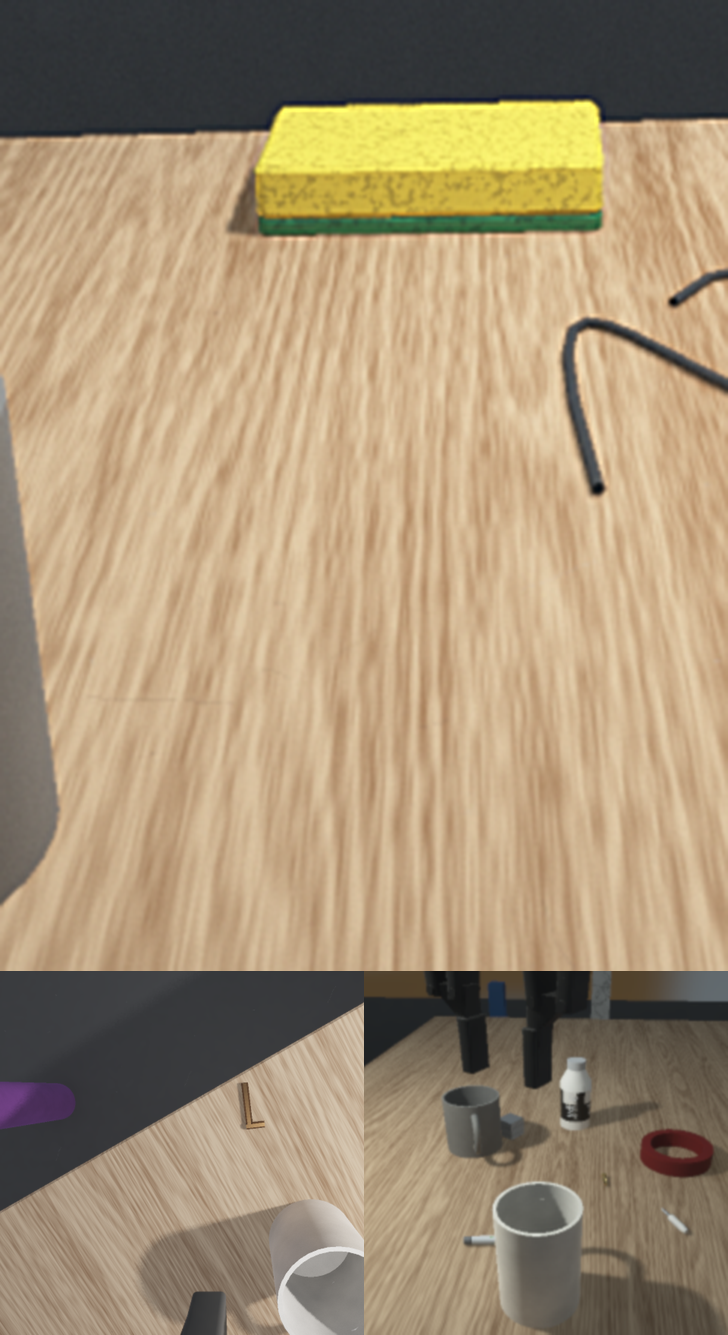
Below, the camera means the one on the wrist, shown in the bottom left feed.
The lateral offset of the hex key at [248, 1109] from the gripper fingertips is 1.0cm to the left.
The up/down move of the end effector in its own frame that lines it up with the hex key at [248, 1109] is 3.3cm up.
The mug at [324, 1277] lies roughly 28.5cm from the fingertips.
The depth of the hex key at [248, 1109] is 33.4cm.
